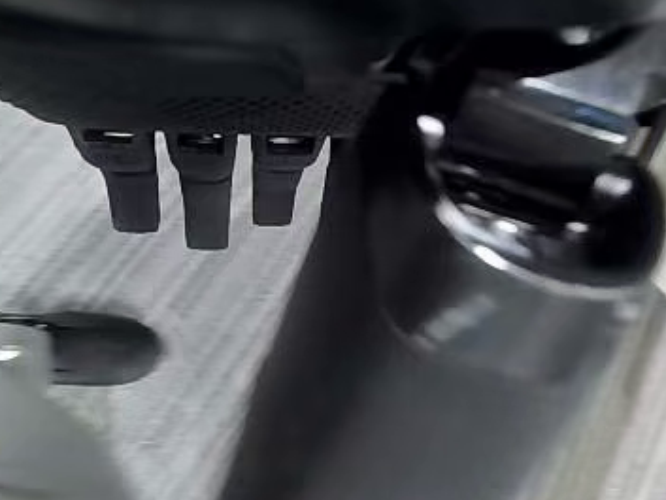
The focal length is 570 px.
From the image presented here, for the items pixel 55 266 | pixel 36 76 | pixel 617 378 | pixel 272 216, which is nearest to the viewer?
pixel 36 76

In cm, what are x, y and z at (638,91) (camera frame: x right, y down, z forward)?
(3.4, -1.8, 6.8)

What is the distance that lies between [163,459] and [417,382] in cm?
57.7

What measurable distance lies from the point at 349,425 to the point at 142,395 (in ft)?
1.812

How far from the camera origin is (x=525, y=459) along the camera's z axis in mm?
82

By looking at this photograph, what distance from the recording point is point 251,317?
2.129ft

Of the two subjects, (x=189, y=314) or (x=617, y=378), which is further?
(x=617, y=378)

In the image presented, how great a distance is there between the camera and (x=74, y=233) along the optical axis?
1.848ft

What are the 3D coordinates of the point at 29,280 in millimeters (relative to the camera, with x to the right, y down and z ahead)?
(-298, 30, 537)

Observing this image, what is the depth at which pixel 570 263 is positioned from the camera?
0.218 ft

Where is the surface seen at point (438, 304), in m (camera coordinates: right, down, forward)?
(0.012, 0.006, 0.067)

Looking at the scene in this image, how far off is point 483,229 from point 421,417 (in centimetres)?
2.7

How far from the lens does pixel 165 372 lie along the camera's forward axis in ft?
1.944

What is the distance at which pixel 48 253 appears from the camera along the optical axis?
21.61 inches

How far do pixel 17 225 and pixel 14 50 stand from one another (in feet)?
1.820

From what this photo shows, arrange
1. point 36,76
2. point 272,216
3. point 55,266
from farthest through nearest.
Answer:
point 55,266, point 272,216, point 36,76

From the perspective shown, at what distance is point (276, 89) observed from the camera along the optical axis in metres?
0.067

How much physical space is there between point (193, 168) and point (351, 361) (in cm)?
7.5

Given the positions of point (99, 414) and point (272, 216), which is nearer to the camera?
point (272, 216)

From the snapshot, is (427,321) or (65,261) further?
(65,261)

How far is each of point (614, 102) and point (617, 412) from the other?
0.979 m

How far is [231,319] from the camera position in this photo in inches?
25.06

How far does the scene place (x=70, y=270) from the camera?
0.557 meters
